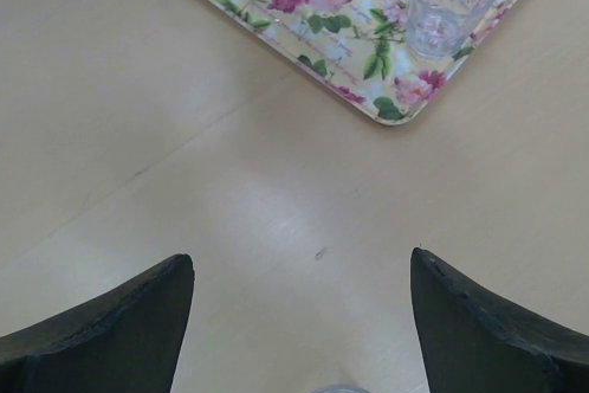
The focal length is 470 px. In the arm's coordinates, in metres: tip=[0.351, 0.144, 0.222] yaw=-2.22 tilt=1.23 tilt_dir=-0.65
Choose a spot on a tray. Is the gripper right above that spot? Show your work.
Tray: pixel (338, 26)
Going straight down, the gripper lands at: (315, 324)
Error right in the image: about 0.023 m
Error up in the image: about 0.246 m
Image right, in the arm's axes = (cos(yaw), sin(yaw)) = (cos(-2.22), sin(-2.22)) = (-0.605, -0.797)
Image up, in the arm's axes = (-sin(yaw), cos(yaw)) = (0.797, -0.605)
Move = error right * image right + error up * image up = 0.023 * (-0.605, -0.797) + 0.246 * (0.797, -0.605) = (0.182, -0.167) m
New position = tip + move = (0.351, 0.144) + (0.182, -0.167) = (0.533, -0.023) m
Length of the move = sqrt(0.182^2 + (-0.167)^2) = 0.247 m
Lined up (within 0.02 m)? 0.247 >= 0.02, so no
